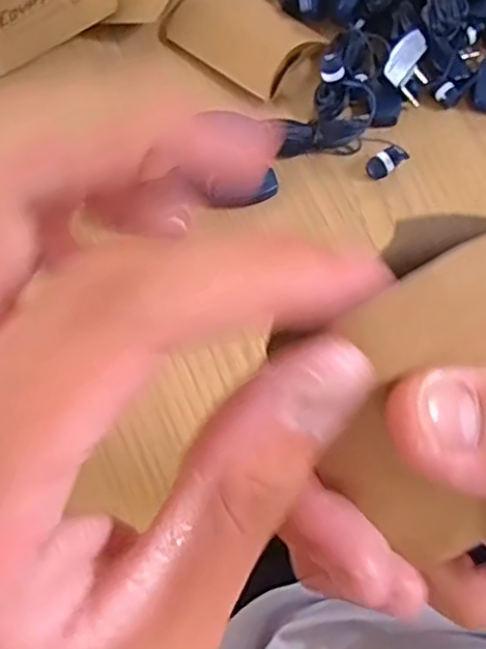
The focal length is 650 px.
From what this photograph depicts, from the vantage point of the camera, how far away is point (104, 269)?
0.092 metres

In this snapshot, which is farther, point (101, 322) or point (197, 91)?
point (197, 91)

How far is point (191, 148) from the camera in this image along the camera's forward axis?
353 millimetres

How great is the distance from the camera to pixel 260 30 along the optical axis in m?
0.381

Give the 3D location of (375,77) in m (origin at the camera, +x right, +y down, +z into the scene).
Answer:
(0.074, -0.138, 0.358)

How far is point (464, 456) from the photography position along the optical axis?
0.372ft

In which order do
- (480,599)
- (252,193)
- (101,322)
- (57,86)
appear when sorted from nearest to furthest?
(101,322), (480,599), (252,193), (57,86)

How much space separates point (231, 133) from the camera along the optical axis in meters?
0.357

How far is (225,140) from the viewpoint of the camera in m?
0.355

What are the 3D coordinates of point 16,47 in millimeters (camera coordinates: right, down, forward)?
(-130, -160, 376)

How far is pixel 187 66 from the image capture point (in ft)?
1.244

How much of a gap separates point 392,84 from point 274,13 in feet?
0.281

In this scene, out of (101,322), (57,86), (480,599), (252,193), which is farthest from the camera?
(57,86)

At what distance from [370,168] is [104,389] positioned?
28.8 centimetres

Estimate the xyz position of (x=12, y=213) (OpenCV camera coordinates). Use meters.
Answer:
(-0.034, -0.016, 0.097)

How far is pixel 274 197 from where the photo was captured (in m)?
0.346

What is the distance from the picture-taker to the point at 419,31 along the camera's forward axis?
0.352 metres

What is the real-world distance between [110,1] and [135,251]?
0.328 m

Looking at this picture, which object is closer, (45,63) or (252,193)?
(252,193)

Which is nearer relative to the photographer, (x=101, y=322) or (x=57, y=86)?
(x=101, y=322)

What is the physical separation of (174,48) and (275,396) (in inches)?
13.26

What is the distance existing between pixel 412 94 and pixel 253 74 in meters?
0.092
